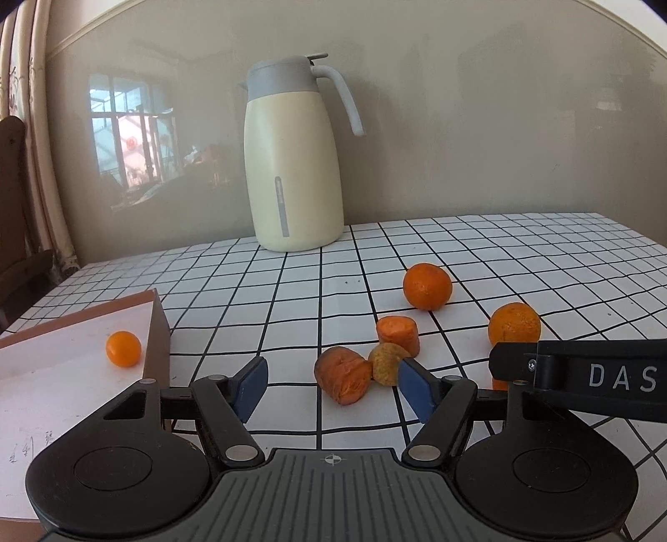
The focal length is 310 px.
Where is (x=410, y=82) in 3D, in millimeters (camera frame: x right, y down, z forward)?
(131, -351, 436)

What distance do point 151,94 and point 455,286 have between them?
598 mm

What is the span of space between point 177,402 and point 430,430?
0.240 feet

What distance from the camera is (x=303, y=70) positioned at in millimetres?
333

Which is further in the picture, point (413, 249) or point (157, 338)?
point (413, 249)

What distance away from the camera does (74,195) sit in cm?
49.1

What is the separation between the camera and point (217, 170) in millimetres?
497

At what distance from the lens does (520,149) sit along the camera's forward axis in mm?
478

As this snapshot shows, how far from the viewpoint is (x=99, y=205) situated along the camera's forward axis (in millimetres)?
508

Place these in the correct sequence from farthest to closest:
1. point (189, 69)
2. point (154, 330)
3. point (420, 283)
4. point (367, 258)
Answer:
point (189, 69) → point (367, 258) → point (420, 283) → point (154, 330)

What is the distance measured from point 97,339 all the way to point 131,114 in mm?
466

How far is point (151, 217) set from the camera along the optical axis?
52.7 centimetres

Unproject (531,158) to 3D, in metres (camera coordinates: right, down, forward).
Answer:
(0.389, -0.256, 0.485)

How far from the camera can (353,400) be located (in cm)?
17.2

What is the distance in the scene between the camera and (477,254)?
35.8 cm

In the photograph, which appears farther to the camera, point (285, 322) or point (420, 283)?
point (285, 322)

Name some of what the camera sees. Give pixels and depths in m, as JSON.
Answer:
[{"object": "small orange", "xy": [122, 348], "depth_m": 0.205}, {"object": "jug", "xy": [291, 166], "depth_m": 0.371}, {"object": "carrot chunk", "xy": [342, 375], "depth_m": 0.168}, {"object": "box", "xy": [156, 333], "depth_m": 0.204}]

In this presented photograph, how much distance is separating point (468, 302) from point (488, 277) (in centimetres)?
6.3
